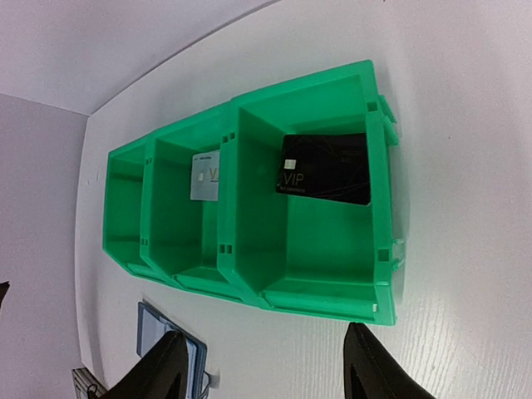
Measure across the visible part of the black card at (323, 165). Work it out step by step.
Real span ~ 5.4 cm
Edge pixels: (323, 135), (323, 199)
Apparent span = 199 - 135 = 64 px
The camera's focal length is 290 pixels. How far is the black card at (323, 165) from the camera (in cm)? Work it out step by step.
Distance = focal length * real span / apparent span = 290 * 5.4 / 64 = 24.5 cm
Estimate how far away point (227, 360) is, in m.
0.31
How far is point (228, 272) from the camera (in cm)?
21.4
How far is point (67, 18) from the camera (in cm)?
31.9
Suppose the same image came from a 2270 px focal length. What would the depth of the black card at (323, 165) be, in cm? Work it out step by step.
Distance = focal length * real span / apparent span = 2270 * 5.4 / 64 = 191.5 cm
